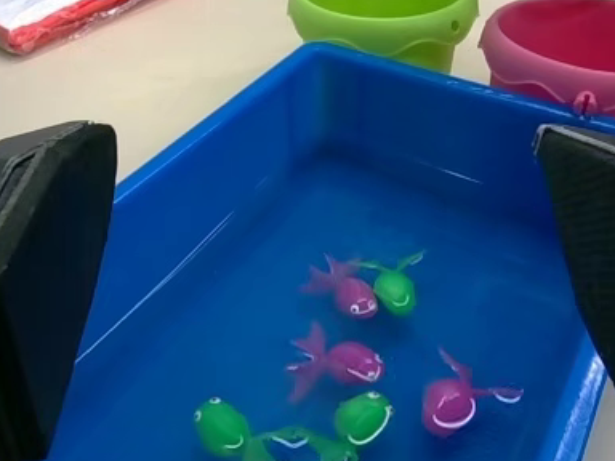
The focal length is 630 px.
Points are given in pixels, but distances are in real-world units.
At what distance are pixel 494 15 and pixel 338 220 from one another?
0.14 metres

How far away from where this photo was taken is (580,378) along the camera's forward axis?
0.18 meters

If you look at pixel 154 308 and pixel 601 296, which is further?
pixel 154 308

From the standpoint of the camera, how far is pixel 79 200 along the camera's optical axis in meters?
0.08

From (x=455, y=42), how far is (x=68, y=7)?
35.8cm

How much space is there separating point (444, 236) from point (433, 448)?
0.11 meters

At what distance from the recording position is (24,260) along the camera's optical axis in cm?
6.2

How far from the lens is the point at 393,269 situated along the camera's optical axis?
29.1cm

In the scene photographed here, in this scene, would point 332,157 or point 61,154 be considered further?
point 332,157

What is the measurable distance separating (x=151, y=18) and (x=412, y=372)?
43.8cm

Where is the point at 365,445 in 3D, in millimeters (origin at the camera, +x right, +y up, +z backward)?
(20, -76, -227)

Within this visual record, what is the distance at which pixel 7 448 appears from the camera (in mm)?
67

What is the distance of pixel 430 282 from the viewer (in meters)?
0.28

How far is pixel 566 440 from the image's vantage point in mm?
175

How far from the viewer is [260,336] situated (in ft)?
0.87

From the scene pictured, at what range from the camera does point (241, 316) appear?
273 millimetres

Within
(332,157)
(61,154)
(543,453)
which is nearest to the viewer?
(61,154)

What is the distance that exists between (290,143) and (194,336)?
4.80 inches

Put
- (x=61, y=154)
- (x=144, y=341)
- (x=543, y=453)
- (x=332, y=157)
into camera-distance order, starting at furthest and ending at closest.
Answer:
(x=332, y=157)
(x=144, y=341)
(x=543, y=453)
(x=61, y=154)

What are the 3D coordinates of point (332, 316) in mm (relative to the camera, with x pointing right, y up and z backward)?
(10, -36, -271)

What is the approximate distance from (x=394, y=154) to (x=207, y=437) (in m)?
0.18

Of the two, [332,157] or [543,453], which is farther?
[332,157]

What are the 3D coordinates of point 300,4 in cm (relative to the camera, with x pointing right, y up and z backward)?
(-0.5, 12.8, -34.0)
